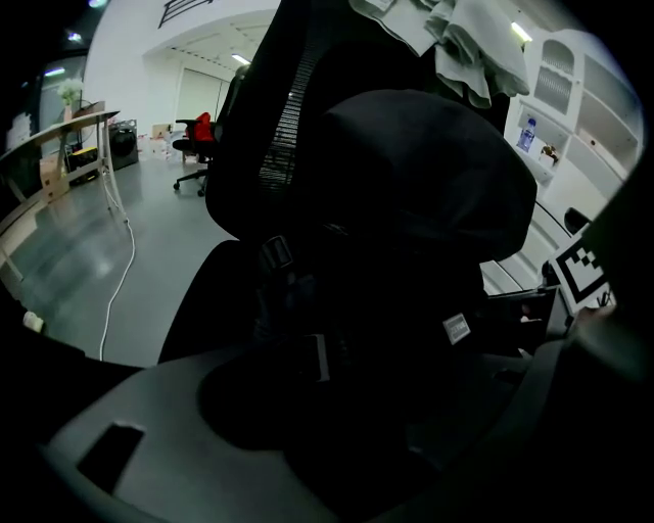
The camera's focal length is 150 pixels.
**Compute the depth of the surface at (203, 235) in camera coordinates. Measure in inches.**
26.6 inches

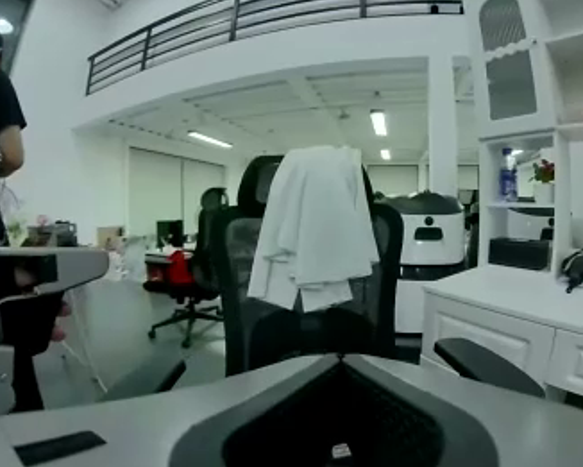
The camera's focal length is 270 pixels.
**Compute the depth of the surface at (261, 97) in camera coordinates. Measure in inches.**
131.9 inches

